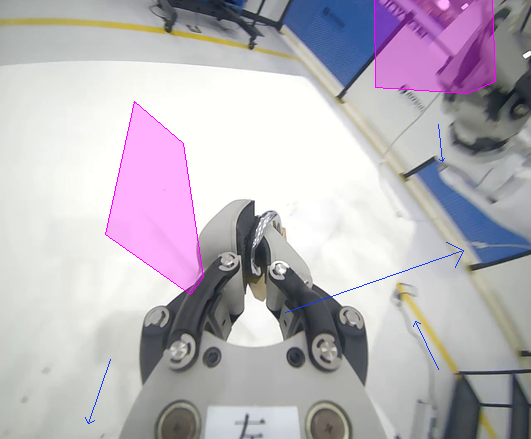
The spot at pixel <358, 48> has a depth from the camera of 2.50 m.
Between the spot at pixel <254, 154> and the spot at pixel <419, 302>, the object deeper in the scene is the spot at pixel <419, 302>.
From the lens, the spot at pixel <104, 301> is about 0.17 m away.
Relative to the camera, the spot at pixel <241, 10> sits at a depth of 2.31 m.
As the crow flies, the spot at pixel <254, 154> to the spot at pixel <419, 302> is 2.11 m.
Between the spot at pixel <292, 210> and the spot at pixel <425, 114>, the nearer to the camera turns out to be the spot at pixel <292, 210>.
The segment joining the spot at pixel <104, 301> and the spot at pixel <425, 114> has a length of 3.39 m.
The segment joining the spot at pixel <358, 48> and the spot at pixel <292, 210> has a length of 3.39 m.
